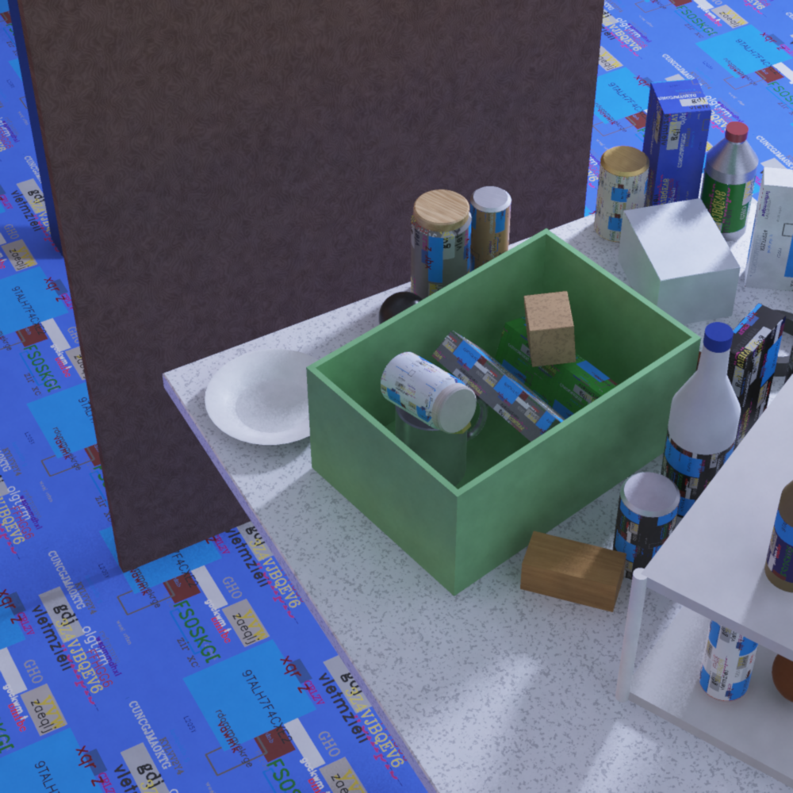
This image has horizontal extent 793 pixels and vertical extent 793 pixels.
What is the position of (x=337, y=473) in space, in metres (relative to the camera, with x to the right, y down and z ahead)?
(-0.070, 0.091, 2.095)

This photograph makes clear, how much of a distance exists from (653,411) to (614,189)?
417 millimetres

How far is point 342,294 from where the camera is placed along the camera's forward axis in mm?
2815

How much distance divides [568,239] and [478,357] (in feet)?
1.42

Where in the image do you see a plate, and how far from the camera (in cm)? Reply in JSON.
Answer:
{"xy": [262, 396], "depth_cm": 222.7}

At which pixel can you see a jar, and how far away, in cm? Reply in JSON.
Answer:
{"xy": [428, 392], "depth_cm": 198.1}

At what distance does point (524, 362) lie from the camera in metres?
2.17

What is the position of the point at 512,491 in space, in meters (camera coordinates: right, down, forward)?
(0.129, 0.105, 1.960)

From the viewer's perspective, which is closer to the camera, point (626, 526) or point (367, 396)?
point (626, 526)

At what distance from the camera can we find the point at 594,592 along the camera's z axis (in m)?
1.98

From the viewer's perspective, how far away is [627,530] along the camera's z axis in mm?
1967

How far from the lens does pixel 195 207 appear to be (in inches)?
100.21

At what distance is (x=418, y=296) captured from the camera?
89.62 inches

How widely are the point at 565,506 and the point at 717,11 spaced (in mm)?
2417

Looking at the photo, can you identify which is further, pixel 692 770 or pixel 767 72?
pixel 767 72

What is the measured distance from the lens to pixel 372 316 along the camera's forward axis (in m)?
2.34

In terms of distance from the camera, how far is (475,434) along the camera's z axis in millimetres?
2140

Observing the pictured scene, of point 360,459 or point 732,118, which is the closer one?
point 360,459

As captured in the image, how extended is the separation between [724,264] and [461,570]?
1.915ft
